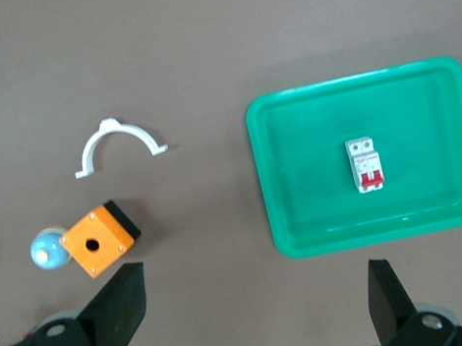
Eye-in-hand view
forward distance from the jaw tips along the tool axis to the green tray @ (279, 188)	43.9 centimeters
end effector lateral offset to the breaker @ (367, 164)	13.6 centimeters right
